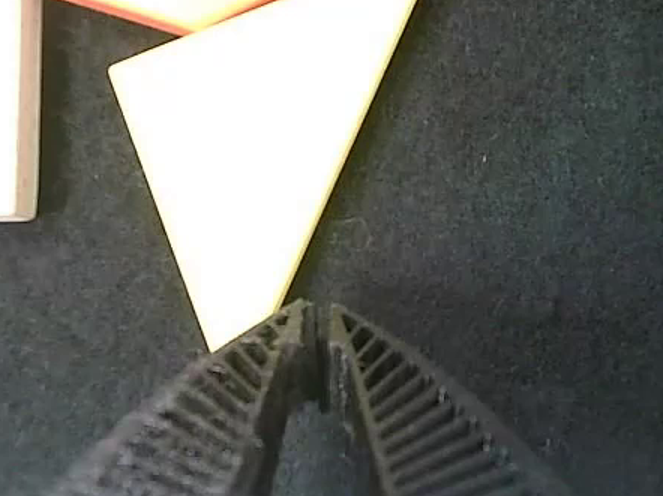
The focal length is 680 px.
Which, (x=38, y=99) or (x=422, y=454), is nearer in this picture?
(x=422, y=454)

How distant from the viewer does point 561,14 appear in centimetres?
13.3

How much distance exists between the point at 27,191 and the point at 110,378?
1.57 inches

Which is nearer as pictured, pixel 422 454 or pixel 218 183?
pixel 422 454

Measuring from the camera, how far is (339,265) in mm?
134

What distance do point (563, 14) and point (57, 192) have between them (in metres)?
0.107

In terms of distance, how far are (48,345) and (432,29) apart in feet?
0.323

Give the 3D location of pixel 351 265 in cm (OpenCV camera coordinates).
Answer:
(0.4, 0.4, 13.4)

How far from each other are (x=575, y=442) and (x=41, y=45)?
131 millimetres

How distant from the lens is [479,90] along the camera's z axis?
0.134 metres

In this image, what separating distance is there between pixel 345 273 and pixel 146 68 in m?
0.055

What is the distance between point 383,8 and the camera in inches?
4.99

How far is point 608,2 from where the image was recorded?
0.133m

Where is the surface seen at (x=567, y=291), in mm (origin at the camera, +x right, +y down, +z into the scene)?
(46, 8, 131)

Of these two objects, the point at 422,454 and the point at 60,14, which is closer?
the point at 422,454

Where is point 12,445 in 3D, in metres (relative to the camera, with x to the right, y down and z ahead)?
(-0.062, 0.038, 0.137)

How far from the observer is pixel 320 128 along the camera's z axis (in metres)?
0.126

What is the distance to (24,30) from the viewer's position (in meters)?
0.136

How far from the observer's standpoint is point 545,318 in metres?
0.132

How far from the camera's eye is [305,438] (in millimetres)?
135
